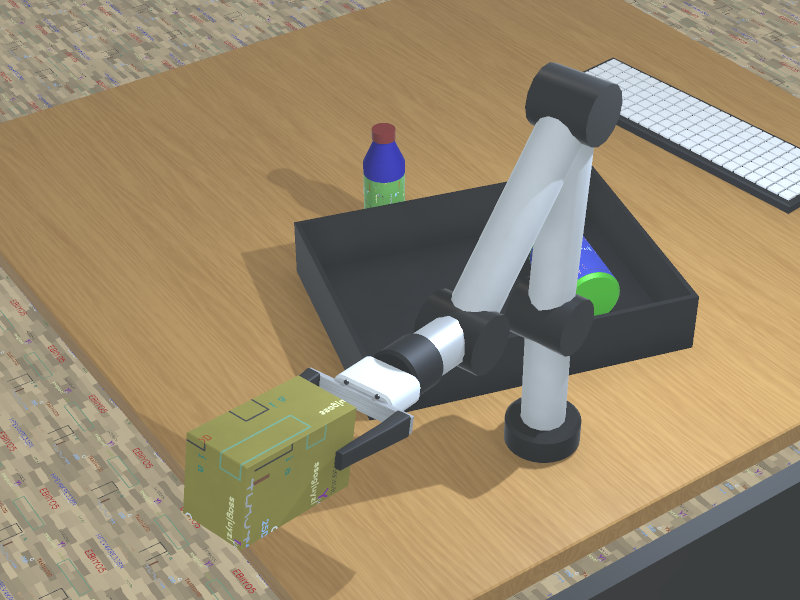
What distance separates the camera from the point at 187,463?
128.5 centimetres

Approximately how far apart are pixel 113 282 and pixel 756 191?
2.802 feet

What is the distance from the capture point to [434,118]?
230.8cm

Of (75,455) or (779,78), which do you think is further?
(779,78)

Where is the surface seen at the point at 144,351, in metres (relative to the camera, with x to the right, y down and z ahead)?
(-0.301, 0.061, 1.882)

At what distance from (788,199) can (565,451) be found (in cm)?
59.1

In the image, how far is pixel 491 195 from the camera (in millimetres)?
2031

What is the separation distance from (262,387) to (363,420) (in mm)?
130

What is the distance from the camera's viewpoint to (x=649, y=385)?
5.994ft

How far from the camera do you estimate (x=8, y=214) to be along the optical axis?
2.116 metres

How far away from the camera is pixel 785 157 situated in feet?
7.171

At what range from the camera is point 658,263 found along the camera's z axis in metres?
1.912

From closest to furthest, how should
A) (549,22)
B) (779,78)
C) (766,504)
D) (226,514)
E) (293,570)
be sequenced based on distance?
(226,514), (766,504), (293,570), (549,22), (779,78)

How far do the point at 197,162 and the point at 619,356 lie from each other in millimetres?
698

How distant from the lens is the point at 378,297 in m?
1.959

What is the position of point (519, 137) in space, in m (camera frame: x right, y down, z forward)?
(0.170, -0.231, 2.265)

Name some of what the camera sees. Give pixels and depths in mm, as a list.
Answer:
- box [266,461]: 1256 mm

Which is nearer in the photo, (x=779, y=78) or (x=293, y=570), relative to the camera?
(x=293, y=570)
